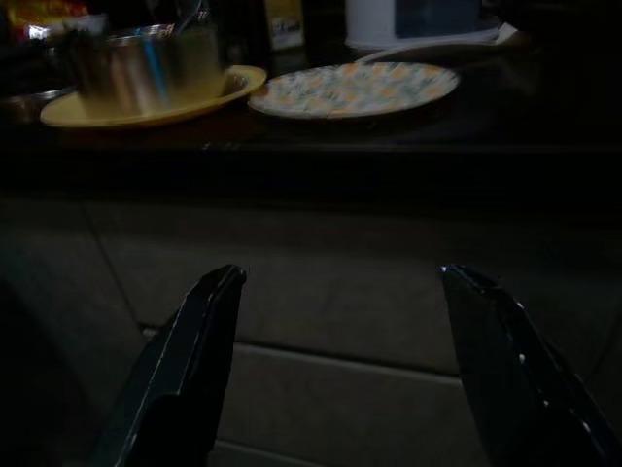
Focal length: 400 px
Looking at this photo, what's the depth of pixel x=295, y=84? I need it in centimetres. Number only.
39.5
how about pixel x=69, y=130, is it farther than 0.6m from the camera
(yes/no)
No.
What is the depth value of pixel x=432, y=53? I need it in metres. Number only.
0.508
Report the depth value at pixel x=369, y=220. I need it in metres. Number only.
0.305
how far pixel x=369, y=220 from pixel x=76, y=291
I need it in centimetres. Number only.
38.2
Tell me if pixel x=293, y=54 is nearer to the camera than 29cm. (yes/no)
No.
